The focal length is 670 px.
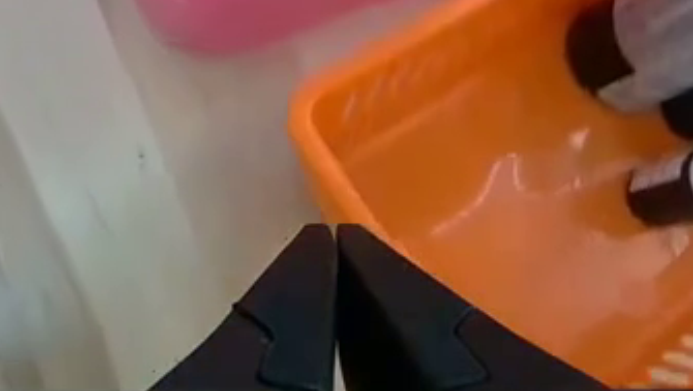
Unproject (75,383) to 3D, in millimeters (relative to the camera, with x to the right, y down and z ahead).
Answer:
(-63, 43, 154)

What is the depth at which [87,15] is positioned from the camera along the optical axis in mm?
169

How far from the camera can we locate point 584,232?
0.645ft

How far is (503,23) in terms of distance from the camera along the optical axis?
173mm

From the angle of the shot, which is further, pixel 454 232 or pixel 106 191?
pixel 454 232

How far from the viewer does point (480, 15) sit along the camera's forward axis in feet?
0.47

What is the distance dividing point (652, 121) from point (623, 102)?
0.045 feet

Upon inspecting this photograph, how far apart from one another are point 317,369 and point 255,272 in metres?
0.11

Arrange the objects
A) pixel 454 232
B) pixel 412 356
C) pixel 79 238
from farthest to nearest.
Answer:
pixel 454 232 > pixel 79 238 > pixel 412 356

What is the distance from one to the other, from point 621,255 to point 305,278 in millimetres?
140

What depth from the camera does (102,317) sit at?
6.21 inches

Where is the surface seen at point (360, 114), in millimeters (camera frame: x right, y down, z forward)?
(3, -19, 155)

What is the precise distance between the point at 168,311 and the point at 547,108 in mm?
120

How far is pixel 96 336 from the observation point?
15.7cm

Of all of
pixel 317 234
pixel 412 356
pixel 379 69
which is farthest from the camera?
pixel 379 69

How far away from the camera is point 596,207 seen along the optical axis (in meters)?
0.20

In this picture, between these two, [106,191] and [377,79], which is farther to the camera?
[106,191]

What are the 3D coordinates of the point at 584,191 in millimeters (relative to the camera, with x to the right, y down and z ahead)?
(67, -2, 199)

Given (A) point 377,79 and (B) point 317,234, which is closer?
(B) point 317,234

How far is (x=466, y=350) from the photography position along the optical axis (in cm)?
6.8

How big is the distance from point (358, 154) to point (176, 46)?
0.06 metres

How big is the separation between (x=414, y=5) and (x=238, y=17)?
0.07 m

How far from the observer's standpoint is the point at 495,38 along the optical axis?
182mm
